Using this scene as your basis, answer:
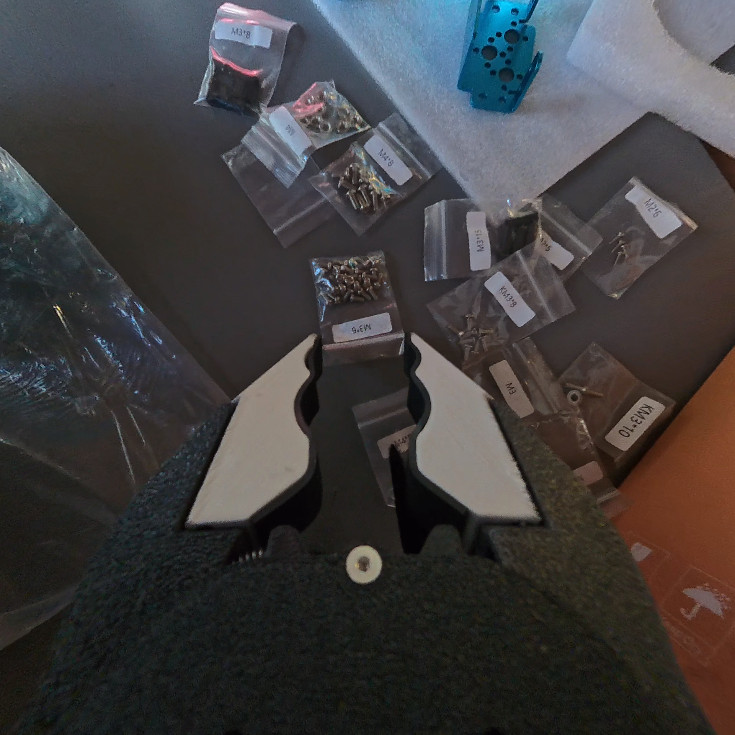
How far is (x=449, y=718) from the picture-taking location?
3.7cm

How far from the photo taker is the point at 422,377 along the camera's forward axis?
0.103 m

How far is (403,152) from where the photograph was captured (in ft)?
0.546

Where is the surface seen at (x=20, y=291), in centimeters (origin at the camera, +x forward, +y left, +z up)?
(16.0, 18.0, 3.9)

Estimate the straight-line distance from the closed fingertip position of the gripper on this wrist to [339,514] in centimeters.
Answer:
9.1

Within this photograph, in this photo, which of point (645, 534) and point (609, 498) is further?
point (609, 498)

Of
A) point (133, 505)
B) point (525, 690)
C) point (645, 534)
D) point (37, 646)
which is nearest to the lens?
point (525, 690)

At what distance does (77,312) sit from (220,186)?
0.325ft

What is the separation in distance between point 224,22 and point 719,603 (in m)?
0.327

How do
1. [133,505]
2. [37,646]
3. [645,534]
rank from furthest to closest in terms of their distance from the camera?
[37,646] > [645,534] > [133,505]

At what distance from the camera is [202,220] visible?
0.163 m

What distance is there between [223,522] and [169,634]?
0.019 metres

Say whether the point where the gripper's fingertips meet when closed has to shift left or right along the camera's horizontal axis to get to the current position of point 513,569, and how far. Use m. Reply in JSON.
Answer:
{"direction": "right", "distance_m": 0.027}

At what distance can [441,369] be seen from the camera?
0.107 metres

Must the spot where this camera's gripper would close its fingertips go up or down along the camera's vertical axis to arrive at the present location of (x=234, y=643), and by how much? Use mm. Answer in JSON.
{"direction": "down", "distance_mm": 54}

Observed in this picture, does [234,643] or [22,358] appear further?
[22,358]

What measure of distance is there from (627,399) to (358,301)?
149 mm

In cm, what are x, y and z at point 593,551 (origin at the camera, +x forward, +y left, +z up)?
(5.7, -4.2, -3.4)

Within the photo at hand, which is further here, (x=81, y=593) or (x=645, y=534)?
(x=645, y=534)

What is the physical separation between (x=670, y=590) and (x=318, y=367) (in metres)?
0.154

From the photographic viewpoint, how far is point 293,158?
0.514 ft

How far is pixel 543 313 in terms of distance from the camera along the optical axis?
160 mm

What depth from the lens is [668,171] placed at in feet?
0.550

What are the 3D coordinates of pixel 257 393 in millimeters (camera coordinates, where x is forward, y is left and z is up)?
(96, 35, -8)

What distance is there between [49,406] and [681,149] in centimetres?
36.1

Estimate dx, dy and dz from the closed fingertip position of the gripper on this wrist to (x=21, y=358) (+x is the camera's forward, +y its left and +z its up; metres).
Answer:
(0.006, 0.177, -0.011)

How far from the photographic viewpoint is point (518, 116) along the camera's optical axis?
16.6cm
